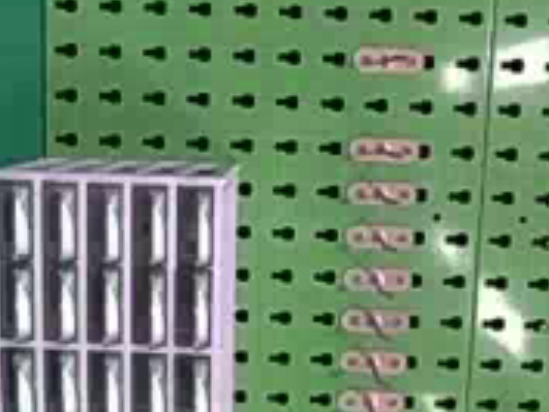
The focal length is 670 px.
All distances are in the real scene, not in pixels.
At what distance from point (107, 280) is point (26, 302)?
0.080 metres

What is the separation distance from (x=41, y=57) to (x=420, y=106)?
16.86 inches

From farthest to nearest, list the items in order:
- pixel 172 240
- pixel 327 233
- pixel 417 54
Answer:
pixel 327 233 > pixel 417 54 > pixel 172 240

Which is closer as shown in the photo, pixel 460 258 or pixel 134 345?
pixel 134 345

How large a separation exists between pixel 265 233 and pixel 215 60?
8.01 inches

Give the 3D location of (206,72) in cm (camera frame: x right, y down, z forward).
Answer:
(-7.5, -14.9, 74.5)

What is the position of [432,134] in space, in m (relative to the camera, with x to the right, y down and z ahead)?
(0.179, -0.080, 0.746)

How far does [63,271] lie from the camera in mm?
624

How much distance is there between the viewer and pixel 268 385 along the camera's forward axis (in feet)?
2.621

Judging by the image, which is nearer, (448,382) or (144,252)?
(144,252)

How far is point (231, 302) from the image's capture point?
2.410ft

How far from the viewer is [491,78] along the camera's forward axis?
2.408ft

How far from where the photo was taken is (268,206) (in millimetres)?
766

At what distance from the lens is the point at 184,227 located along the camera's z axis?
2.064ft

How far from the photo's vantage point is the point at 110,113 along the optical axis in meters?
0.756

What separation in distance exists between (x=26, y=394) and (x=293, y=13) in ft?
1.598

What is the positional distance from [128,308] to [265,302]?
201 millimetres

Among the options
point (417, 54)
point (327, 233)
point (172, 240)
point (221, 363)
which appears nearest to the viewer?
point (172, 240)

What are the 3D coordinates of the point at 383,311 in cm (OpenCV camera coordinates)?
(12.7, 12.2, 78.0)

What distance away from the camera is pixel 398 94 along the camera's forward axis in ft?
2.430

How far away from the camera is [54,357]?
0.652 metres

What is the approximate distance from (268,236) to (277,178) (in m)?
0.069
